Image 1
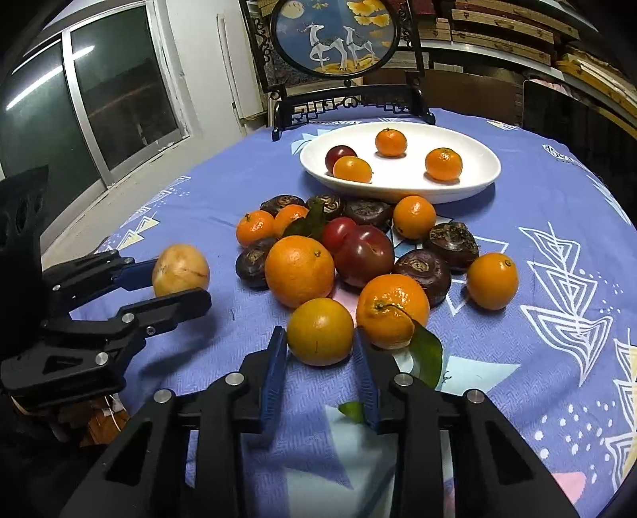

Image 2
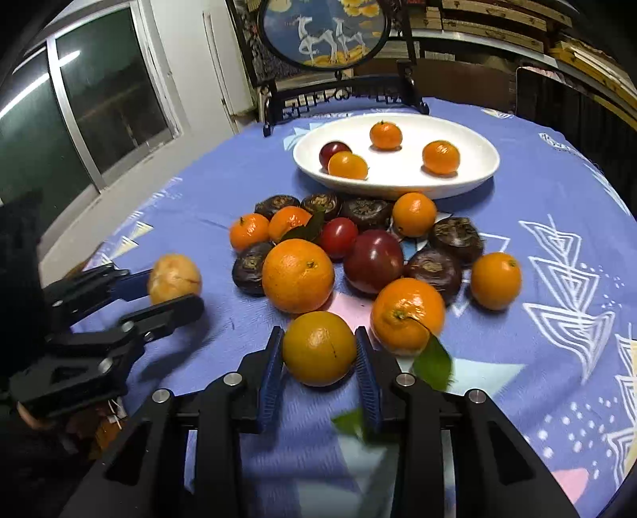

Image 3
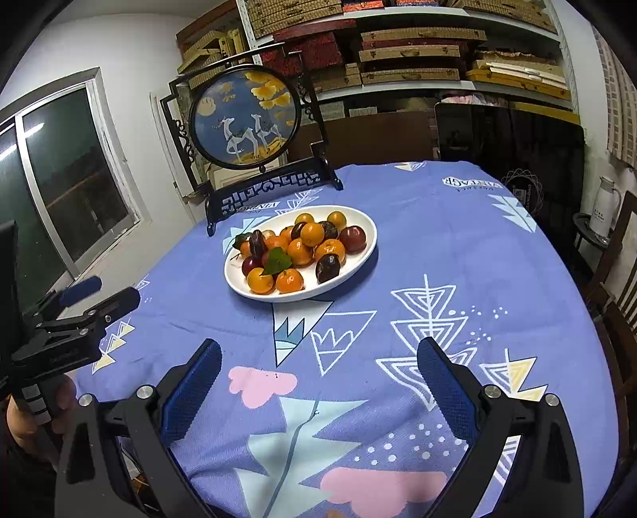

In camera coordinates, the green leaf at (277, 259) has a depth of 34.8 cm.
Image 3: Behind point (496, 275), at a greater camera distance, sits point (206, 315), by 8.4 cm.
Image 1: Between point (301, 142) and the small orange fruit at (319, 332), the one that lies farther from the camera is point (301, 142).
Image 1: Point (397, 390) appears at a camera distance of 7.3 cm.
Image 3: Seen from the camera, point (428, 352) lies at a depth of 10.0 cm.
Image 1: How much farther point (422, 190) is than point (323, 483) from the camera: 10.6 cm.
